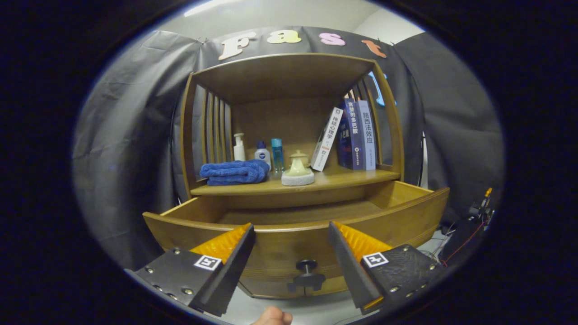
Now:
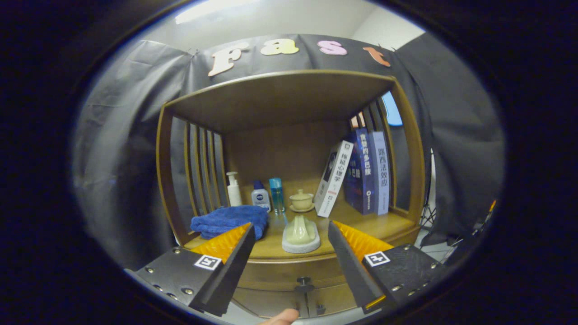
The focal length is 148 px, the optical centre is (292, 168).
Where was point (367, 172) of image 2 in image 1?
[355, 131]
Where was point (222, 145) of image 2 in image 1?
[231, 113]
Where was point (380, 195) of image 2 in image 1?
[367, 151]
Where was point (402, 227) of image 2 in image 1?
[388, 176]
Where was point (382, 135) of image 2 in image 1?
[366, 103]
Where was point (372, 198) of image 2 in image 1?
[360, 155]
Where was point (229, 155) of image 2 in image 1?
[236, 122]
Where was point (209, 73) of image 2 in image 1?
[219, 57]
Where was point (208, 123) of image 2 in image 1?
[221, 93]
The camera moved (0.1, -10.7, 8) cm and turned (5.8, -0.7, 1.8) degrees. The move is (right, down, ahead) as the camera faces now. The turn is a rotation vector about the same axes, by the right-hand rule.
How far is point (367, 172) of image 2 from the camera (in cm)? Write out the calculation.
Match in image 1: (355, 131)
Lens distortion: too large to triangulate
Depth ≈ 35.7 cm
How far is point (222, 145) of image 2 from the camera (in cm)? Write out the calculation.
Match in image 1: (231, 113)
Lens distortion: too large to triangulate
Depth ≈ 56.0 cm
